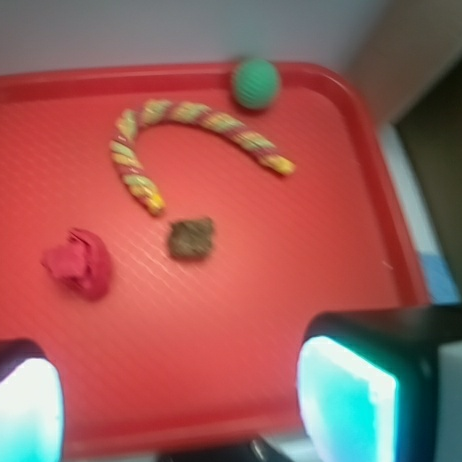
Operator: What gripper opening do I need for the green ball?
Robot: 0.041 meters
